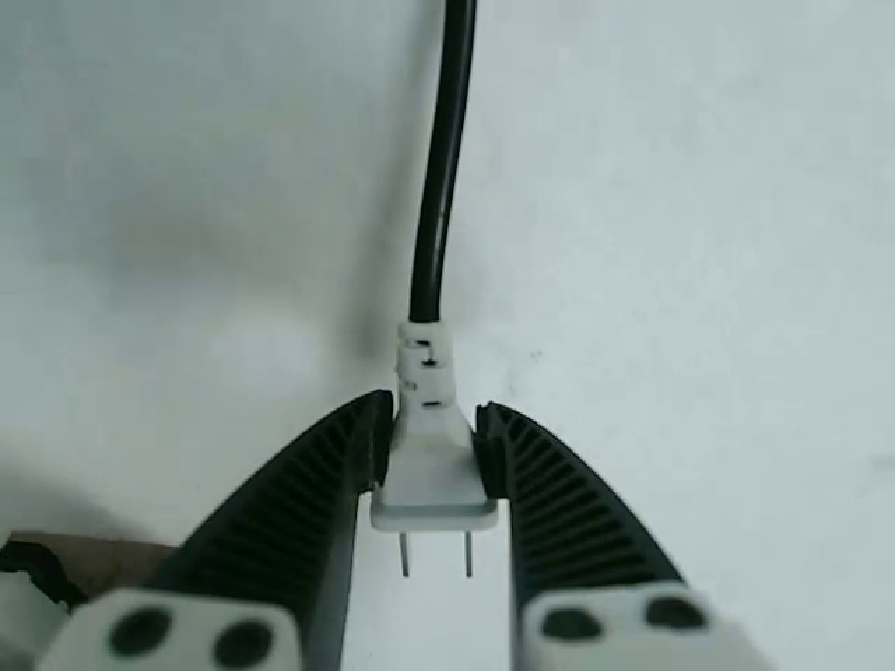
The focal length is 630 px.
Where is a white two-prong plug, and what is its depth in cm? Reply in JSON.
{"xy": [434, 489], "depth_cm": 12.1}
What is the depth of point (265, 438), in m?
0.161
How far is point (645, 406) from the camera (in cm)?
14.9
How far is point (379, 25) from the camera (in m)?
0.115
